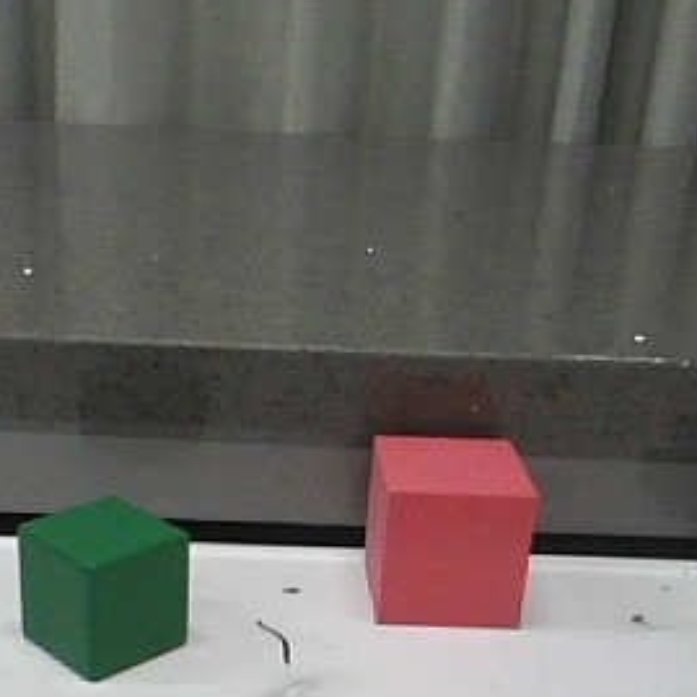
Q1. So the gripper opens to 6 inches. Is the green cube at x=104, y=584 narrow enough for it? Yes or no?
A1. yes

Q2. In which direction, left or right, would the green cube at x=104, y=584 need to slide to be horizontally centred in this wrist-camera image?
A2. right

